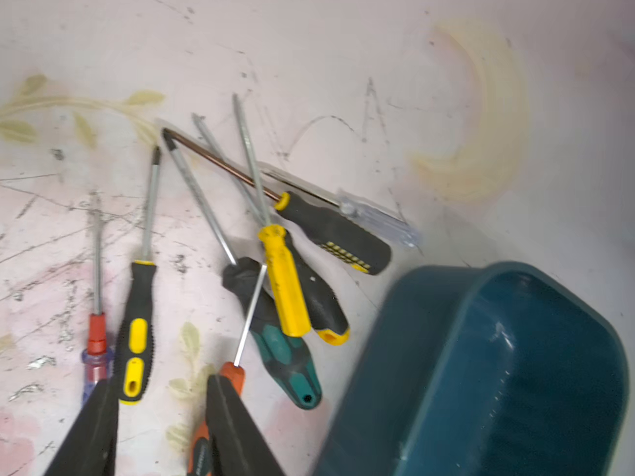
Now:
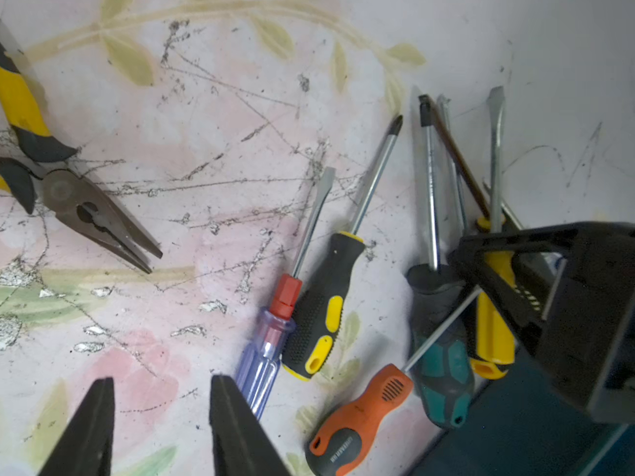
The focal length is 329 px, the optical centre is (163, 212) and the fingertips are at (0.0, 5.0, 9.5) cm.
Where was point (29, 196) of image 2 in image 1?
out of view
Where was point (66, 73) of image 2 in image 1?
out of view
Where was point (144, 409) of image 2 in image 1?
out of view
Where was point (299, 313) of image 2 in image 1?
[117, 343]
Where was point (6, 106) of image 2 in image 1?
out of view
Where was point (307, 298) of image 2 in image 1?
[121, 327]
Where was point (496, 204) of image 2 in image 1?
[259, 191]
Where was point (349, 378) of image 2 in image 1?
[206, 385]
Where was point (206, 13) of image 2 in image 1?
out of view
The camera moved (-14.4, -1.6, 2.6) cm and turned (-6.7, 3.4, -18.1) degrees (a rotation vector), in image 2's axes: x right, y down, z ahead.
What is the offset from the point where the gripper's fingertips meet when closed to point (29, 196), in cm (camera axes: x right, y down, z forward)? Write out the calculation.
Same point in image 1: out of view, so can't triangulate
Depth by eye ~ 14.8 cm
Right of the camera = (x - centre x) * depth / focal length = (29 - 163) * 14.8 / 329 = -6.0 cm
Down from the camera = (y - centre y) * depth / focal length = (196 - 212) * 14.8 / 329 = -0.7 cm
From the fingertips = (right, down, depth) - fingertips = (-6.0, -0.7, 14.8) - (0.0, 5.0, 9.5) = (-6.0, -5.7, 5.3) cm
Would the fingertips close on that exact spot? no
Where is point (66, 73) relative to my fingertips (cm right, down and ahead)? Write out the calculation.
Same point in image 1: out of view, so can't triangulate
Depth by eye ~ 15.6 cm
Right of the camera ~ -4.6 cm
Down from the camera ~ -6.2 cm
From the fingertips = (right, down, depth) - fingertips = (-4.6, -6.2, 15.6) - (0.0, 5.0, 9.5) = (-4.6, -11.2, 6.1) cm
Would the fingertips close on that exact spot? no
